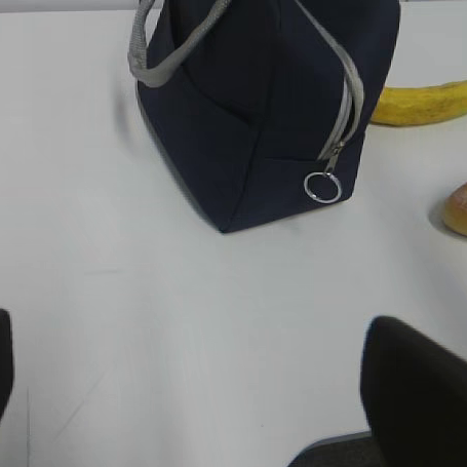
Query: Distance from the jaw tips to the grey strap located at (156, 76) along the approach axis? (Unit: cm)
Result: 32.7 cm
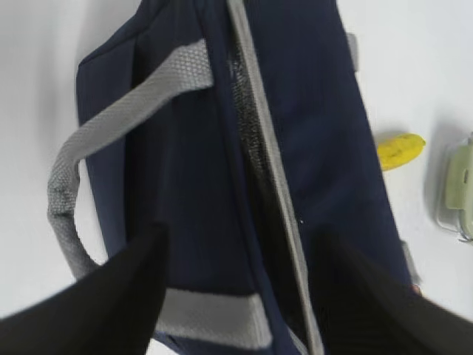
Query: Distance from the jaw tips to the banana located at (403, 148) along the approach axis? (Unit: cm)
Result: 33.5 cm
